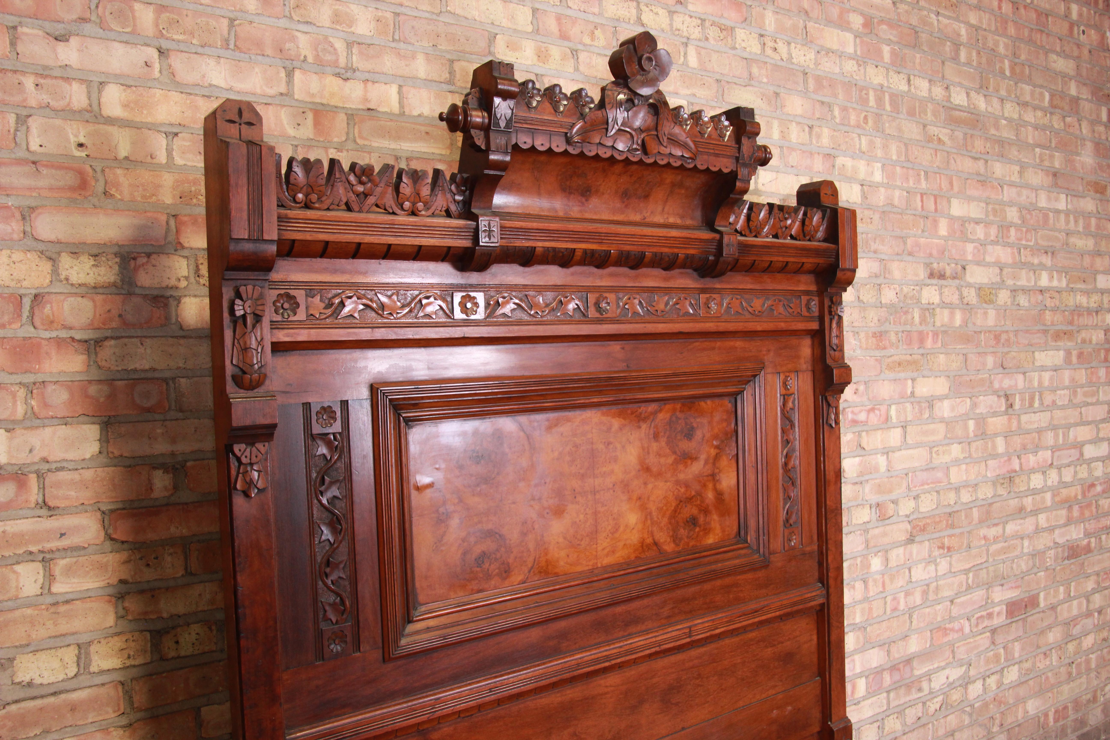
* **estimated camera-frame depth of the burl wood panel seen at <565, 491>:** 153.1 centimetres
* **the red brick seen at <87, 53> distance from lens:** 136.7 centimetres
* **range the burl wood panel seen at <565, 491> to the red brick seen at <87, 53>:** 105.4 centimetres
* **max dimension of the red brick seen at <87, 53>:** 22.7 centimetres
